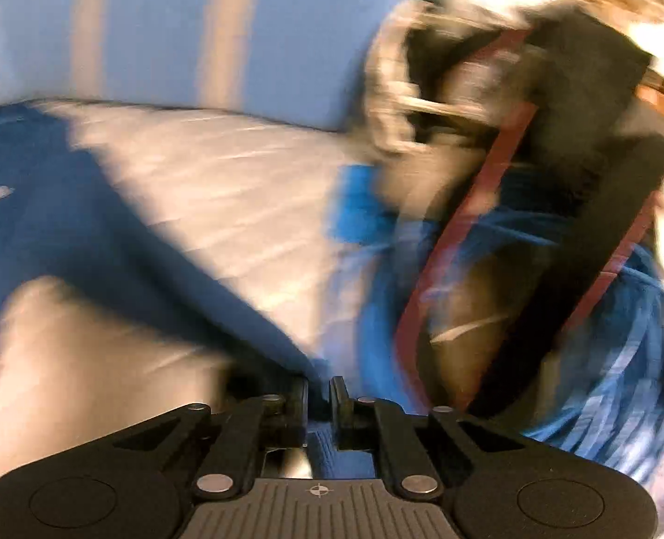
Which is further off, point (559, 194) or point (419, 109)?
point (419, 109)
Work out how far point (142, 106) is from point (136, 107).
0.011 meters
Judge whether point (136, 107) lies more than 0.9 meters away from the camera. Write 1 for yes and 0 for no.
0
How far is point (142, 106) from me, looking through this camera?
0.384 meters
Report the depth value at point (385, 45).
0.325 meters
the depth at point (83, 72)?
0.330 meters
